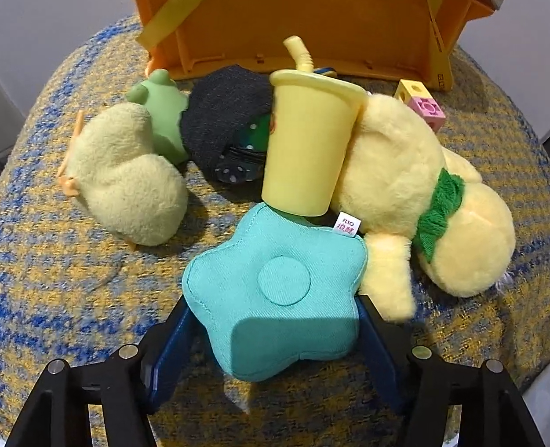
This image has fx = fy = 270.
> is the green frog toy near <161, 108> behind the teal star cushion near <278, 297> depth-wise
yes
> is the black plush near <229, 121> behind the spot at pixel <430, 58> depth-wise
no
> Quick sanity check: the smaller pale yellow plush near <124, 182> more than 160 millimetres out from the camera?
no
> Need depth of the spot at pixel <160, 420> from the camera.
9.8 centimetres
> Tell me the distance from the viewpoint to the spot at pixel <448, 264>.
10.3 centimetres
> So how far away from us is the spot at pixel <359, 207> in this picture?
11.5 centimetres
